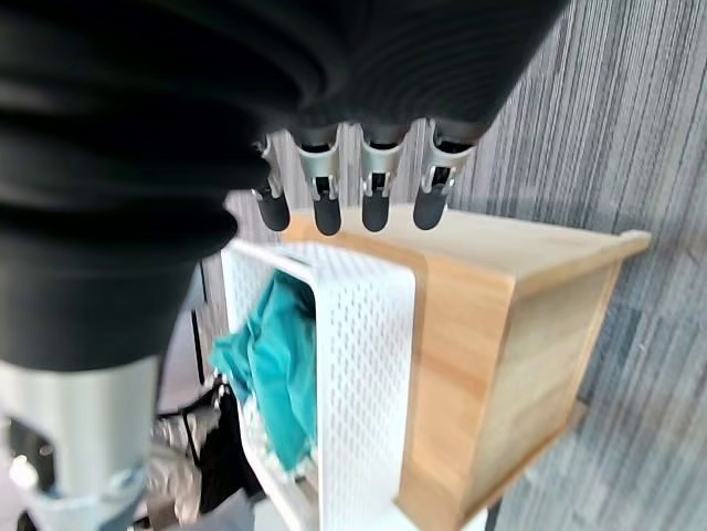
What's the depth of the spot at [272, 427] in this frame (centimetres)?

~37.9 centimetres.

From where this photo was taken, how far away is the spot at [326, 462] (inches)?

~12.8 inches.

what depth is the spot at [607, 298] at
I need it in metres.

~0.473 metres.

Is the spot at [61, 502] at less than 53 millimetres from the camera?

No.

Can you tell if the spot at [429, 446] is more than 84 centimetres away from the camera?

No.

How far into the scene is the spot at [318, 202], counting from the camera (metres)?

~0.164 metres.

